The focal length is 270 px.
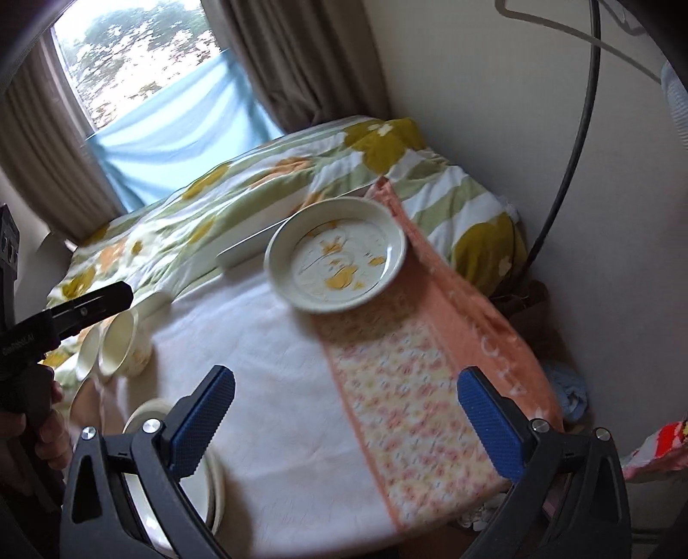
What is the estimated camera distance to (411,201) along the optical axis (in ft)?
2.004

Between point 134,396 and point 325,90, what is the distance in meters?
1.331

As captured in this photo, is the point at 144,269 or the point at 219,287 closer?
the point at 219,287

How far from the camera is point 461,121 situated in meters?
0.670

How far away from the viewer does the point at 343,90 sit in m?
0.988

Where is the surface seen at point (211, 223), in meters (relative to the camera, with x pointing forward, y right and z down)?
(0.659, -0.377, -0.197)

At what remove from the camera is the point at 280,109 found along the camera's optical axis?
105.6 centimetres

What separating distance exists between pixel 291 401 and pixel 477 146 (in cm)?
85.6

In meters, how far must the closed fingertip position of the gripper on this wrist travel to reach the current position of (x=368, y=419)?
0.127

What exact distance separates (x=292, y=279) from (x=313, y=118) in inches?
45.48

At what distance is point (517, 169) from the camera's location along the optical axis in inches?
21.84

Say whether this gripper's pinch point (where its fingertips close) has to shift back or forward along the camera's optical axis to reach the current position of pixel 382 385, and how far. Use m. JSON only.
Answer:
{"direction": "forward", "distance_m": 0.111}

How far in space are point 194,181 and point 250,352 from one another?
1150mm

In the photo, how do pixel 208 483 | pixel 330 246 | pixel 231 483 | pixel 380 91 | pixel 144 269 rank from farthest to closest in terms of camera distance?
1. pixel 380 91
2. pixel 144 269
3. pixel 330 246
4. pixel 231 483
5. pixel 208 483

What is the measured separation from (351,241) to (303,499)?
12.02 inches

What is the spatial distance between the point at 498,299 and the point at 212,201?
102.1cm

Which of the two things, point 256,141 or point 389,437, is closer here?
point 389,437

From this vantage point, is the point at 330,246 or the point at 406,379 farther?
the point at 330,246

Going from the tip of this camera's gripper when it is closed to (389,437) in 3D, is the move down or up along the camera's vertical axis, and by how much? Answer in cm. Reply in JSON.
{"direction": "down", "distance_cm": 9.3}

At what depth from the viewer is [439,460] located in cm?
18.8

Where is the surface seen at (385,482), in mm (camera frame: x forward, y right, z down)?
(187, 35, 167)

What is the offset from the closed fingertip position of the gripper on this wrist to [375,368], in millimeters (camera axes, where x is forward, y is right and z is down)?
(123, 29, 37)

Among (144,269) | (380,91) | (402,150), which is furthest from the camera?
(380,91)

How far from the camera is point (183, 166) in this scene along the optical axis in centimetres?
114.6

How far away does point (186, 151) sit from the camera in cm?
110.3

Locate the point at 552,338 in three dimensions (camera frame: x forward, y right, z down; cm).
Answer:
(64.1, 66.3, 14.3)

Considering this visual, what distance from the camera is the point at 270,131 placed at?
4.017ft
